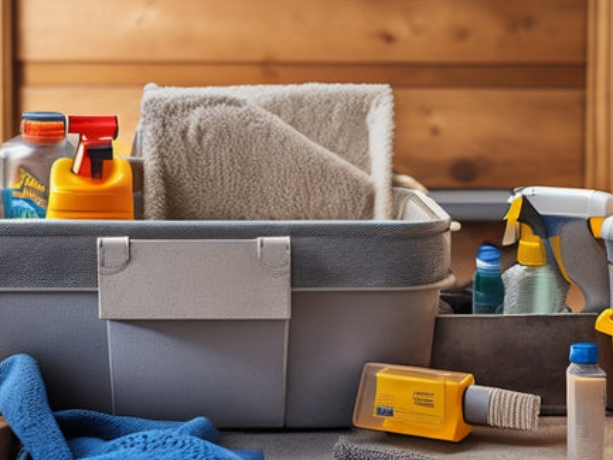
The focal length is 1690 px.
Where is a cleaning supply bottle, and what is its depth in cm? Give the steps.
Position in the image: (436, 402)
Opposite edges: (357, 395), (538, 412)
Size in pixels = √((538 − 357)² + (412 − 395)²) = 182 px
Actual size ≈ 15.2 cm
Depth = focal length × actual size / size in pixels = 1690 × 15.2 / 182 = 141.1 cm
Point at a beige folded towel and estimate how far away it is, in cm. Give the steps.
Position in the image: (268, 152)
Opposite edges: (135, 152), (390, 152)
Size in pixels = 390 − 135 = 255 px
Actual size ≈ 24.2 cm
Depth = focal length × actual size / size in pixels = 1690 × 24.2 / 255 = 160.4 cm
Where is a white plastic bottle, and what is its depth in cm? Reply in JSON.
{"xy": [585, 415], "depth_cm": 134.1}
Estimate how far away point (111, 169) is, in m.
1.492
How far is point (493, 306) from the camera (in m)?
1.571
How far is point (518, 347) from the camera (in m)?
1.494
